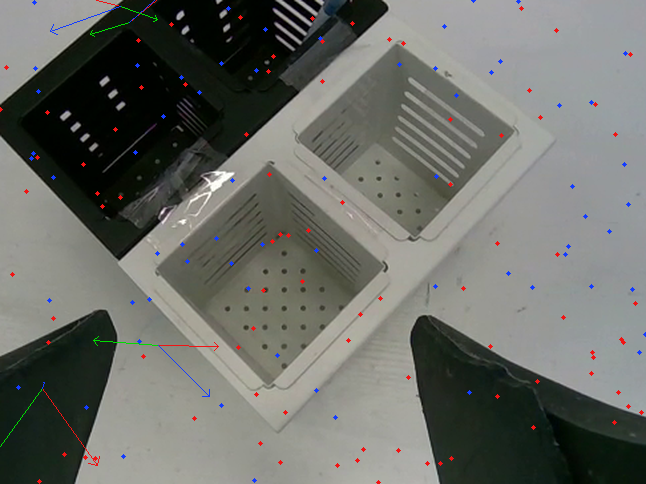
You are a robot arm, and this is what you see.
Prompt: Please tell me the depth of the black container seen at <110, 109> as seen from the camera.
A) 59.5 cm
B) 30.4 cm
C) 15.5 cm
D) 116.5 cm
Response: B)

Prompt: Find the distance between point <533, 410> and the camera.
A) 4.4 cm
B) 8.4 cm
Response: B)

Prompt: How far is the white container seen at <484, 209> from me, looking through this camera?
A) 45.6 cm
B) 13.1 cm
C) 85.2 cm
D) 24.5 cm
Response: D)

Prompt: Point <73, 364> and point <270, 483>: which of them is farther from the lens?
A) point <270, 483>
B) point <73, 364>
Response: A)

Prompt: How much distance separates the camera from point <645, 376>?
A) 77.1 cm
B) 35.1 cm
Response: B)

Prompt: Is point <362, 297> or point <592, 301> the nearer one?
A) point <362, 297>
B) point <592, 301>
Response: A)

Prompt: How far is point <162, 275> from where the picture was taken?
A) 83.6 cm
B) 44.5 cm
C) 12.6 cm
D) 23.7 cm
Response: D)

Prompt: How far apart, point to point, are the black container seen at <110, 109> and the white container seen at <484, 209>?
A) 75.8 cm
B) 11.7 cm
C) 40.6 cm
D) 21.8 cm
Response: D)

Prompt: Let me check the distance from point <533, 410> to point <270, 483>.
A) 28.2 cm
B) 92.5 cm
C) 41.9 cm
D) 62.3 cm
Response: A)

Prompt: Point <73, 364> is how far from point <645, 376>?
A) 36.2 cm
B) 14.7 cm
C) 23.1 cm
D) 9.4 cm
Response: A)

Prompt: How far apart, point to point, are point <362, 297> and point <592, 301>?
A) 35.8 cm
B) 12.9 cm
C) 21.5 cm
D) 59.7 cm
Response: C)

